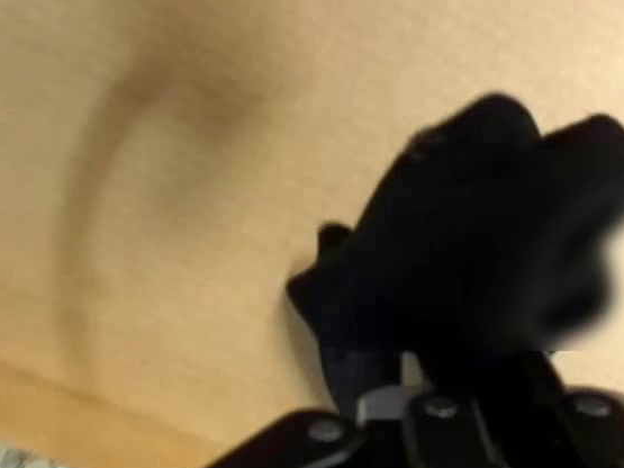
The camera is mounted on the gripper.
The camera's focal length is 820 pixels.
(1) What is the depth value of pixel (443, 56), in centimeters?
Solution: Approx. 30.9 cm
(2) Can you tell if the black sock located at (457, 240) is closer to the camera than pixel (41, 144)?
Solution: Yes
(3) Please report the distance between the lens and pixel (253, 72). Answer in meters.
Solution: Approx. 0.306 m
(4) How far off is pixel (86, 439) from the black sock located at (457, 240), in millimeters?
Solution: Approx. 226 mm
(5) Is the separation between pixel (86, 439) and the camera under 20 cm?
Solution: No
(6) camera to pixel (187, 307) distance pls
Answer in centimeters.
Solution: Approx. 32.9 cm
